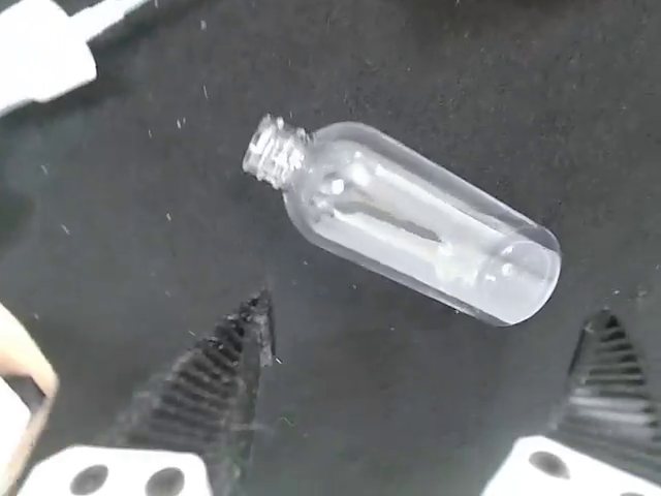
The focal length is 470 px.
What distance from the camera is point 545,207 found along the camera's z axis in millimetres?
196

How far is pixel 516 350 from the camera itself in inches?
8.76

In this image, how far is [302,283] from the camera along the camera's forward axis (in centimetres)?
18.9

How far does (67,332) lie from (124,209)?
0.055 metres

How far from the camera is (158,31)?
0.482 feet

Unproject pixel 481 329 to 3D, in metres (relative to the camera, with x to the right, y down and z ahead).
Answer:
(0.071, 0.039, 0.214)

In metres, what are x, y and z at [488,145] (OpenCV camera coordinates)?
(0.062, -0.038, 0.181)

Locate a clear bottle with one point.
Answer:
(414, 222)

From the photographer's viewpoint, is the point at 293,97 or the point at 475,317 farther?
the point at 475,317

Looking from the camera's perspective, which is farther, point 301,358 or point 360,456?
point 360,456

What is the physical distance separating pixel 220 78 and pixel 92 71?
3.9 cm

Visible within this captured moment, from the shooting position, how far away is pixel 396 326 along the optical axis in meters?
0.205

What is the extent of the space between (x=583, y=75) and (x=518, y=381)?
0.464 feet

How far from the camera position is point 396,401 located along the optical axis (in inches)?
8.73

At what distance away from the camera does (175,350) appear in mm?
191

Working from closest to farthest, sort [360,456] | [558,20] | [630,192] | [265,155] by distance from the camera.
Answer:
[265,155] → [558,20] → [630,192] → [360,456]

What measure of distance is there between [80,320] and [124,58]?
0.319 feet

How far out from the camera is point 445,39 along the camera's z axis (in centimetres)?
16.4
